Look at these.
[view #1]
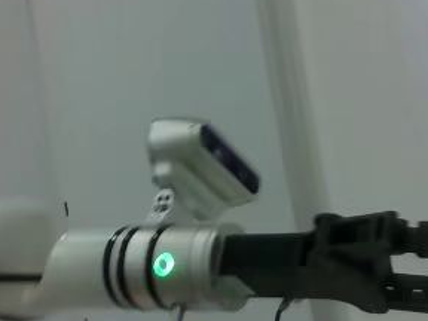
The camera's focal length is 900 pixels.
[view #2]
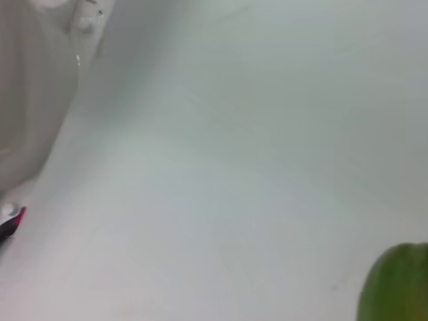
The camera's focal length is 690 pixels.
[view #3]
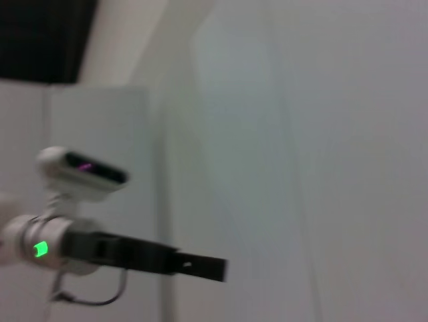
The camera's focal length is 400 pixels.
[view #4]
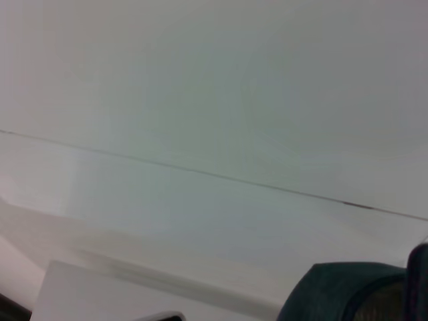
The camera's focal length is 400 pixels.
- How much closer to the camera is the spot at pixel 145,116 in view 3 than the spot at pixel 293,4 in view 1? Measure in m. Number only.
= 0.24
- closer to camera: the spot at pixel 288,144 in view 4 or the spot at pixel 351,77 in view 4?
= spot at pixel 351,77 in view 4
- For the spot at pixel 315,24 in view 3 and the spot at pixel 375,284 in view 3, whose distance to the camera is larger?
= spot at pixel 315,24 in view 3
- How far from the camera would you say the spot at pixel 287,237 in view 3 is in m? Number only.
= 0.60
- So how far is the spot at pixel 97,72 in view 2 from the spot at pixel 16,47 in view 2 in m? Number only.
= 0.44
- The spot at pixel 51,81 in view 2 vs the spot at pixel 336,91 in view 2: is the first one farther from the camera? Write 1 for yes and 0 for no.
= 1
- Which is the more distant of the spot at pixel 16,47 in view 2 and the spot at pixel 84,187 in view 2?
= spot at pixel 16,47 in view 2
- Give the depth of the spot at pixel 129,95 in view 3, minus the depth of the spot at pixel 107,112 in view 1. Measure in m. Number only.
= -0.28
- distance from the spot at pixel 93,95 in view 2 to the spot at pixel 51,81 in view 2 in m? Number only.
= 0.48
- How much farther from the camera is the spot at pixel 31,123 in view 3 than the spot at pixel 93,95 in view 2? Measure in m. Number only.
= 0.83
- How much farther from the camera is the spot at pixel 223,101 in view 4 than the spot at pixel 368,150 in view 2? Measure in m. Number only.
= 0.24
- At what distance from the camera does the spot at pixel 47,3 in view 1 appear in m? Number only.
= 1.50
